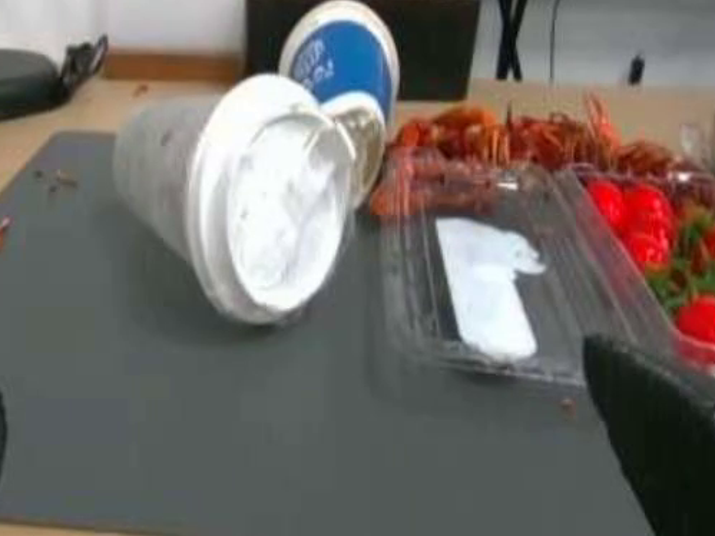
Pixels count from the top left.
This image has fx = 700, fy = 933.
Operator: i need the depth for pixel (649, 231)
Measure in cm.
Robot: ~41.4 centimeters
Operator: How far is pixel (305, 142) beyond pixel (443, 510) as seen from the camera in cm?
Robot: ~7.3 centimeters
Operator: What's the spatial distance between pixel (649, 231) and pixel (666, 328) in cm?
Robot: ~11.0 centimeters
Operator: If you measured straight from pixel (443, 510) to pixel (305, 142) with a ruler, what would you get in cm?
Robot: ~14.2 centimeters
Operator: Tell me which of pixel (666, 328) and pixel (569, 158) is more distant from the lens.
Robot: pixel (569, 158)
